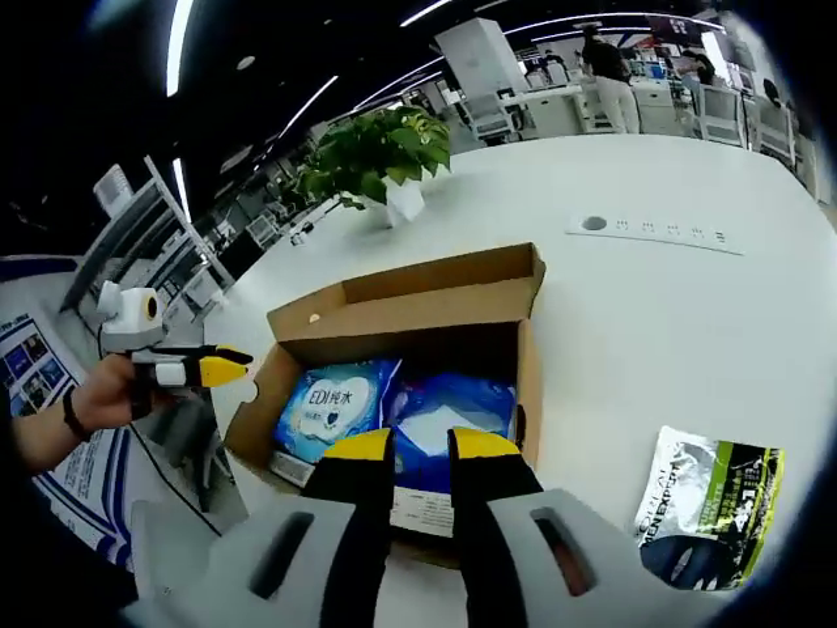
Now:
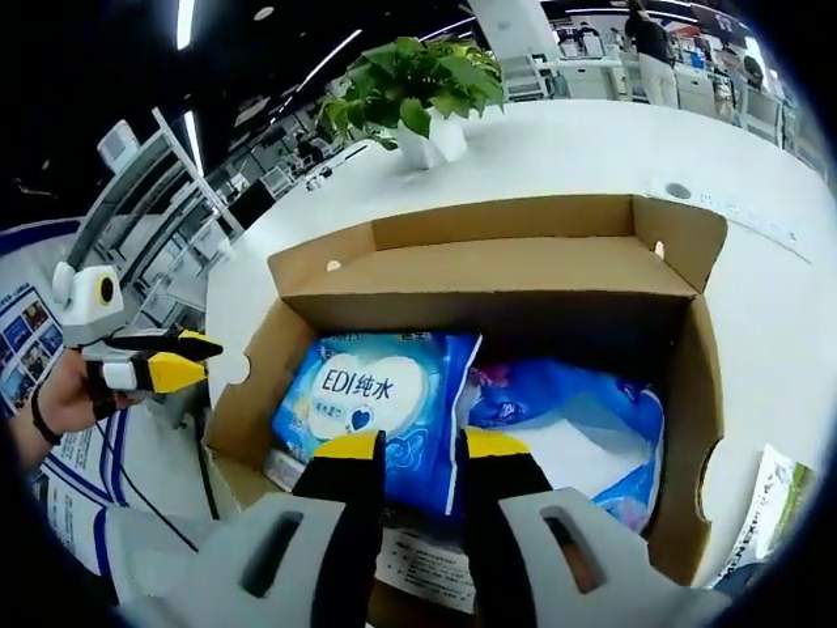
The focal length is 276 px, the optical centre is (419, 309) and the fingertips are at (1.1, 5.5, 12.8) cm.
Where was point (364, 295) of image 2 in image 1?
[335, 338]
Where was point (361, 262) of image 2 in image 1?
[334, 314]
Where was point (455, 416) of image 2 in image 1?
[387, 409]
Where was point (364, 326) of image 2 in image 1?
[335, 359]
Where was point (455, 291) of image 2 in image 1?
[395, 331]
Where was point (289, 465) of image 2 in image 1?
[287, 459]
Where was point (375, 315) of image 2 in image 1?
[343, 352]
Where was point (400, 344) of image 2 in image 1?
[357, 369]
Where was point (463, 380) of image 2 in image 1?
[387, 387]
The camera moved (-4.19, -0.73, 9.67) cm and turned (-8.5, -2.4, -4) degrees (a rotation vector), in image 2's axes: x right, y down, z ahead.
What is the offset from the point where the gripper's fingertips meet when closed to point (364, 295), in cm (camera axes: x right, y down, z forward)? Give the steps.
Same point in image 1: (335, 338)
Lens distortion: too large to triangulate
Depth ≈ 17.2 cm
Right of the camera = (x - centre x) · depth / focal length = (364 - 419) · 17.2 / 276 = -3.4 cm
Down from the camera = (y - centre y) · depth / focal length = (295 - 309) · 17.2 / 276 = -0.9 cm
Offset = (right, down, depth) - fingertips = (-3.4, -0.9, 17.2) - (1.1, 5.5, 12.8) = (-4.5, -6.4, 4.4) cm
Between the fingers? no
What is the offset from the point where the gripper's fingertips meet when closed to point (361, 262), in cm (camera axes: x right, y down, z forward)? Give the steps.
Same point in image 1: (334, 314)
Lens distortion: too large to triangulate
Depth ≈ 28.4 cm
Right of the camera ≈ -6.1 cm
Down from the camera ≈ -5.0 cm
Offset = (right, down, depth) - fingertips = (-6.1, -5.0, 28.4) - (1.1, 5.5, 12.8) = (-7.2, -10.5, 15.6) cm
Between the fingers? no
